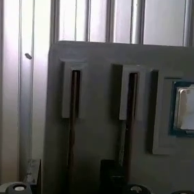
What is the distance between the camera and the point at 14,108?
0.188 metres

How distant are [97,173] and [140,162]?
3.2 cm

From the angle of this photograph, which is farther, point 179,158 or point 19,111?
point 179,158

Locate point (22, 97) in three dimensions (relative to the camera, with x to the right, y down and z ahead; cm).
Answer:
(-5.4, 0.1, 19.0)

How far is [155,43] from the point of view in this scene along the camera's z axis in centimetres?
20.3

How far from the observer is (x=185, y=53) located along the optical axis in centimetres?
20.2

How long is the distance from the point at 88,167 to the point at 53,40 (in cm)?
9.4

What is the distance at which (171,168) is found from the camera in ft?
0.691

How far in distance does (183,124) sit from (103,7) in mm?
98

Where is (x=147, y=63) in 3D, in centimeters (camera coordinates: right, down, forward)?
(3.4, -2.3, 19.7)

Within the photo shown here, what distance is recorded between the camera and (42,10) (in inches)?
7.29

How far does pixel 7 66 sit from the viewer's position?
0.184m

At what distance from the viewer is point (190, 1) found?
208 mm

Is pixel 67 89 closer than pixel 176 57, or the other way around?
pixel 67 89

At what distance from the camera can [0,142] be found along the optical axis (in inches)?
7.46

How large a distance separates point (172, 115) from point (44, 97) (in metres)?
0.088

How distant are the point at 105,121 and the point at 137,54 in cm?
5.2

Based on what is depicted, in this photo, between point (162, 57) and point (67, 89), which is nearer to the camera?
point (67, 89)

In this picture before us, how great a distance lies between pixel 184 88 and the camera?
193 mm

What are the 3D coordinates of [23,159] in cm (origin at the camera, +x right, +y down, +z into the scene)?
(-5.4, 4.6, 19.5)

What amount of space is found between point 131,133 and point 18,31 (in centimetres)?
10.5
